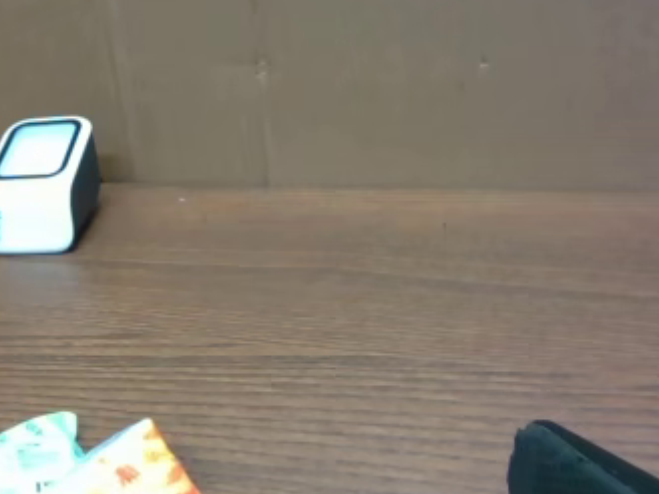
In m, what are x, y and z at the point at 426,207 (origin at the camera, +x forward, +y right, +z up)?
(0.595, 0.081, 0.035)

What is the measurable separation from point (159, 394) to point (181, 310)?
3.50 inches

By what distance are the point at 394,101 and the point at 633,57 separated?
184mm

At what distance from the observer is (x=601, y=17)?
0.54 metres

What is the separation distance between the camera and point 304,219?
1.911 feet

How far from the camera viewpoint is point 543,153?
603 mm

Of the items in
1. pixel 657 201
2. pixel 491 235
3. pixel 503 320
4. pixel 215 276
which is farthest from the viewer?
pixel 657 201

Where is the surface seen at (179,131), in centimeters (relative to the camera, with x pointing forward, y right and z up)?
(64.6, -15.2, 11.8)

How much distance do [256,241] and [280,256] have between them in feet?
0.11

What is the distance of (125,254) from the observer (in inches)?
21.18

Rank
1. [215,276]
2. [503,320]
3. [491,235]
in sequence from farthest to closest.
[491,235]
[215,276]
[503,320]

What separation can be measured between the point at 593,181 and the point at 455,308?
22.7 cm

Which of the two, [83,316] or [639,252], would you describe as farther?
[639,252]

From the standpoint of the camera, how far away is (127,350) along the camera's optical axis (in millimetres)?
419

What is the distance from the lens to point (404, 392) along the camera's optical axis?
0.39 m

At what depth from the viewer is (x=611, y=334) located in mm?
434

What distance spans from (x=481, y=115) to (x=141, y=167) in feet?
1.11

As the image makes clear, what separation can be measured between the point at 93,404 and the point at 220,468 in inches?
3.72

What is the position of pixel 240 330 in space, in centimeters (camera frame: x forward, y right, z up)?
(43.9, -6.1, -5.6)

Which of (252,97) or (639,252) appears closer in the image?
(639,252)

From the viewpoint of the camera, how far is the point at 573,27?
0.55m

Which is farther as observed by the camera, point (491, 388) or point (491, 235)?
point (491, 235)

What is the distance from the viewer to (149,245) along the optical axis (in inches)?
21.58
